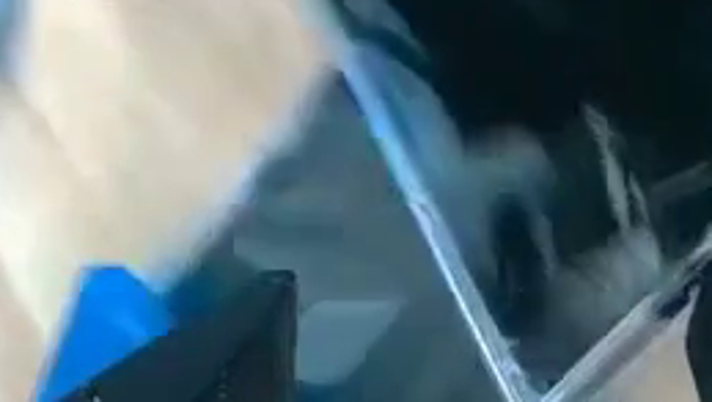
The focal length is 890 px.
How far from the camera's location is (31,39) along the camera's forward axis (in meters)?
0.305

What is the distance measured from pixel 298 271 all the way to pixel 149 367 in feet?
0.464

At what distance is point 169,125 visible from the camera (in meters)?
0.256

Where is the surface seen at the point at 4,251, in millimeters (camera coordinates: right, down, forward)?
(-116, 17, 307)

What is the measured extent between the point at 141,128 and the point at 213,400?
0.197 metres

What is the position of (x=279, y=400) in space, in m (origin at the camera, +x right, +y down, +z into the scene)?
(-0.008, 0.022, 0.098)

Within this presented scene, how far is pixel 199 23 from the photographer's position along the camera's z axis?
250 millimetres

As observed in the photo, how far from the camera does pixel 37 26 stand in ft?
0.996

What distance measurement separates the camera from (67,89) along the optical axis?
0.289m

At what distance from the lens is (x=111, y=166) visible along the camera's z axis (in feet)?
0.891

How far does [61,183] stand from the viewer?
28.8cm

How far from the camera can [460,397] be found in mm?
188

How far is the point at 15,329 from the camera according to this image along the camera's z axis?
0.299 meters

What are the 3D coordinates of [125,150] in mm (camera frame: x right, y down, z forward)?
(-67, -15, 268)

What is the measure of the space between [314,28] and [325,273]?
0.199 feet
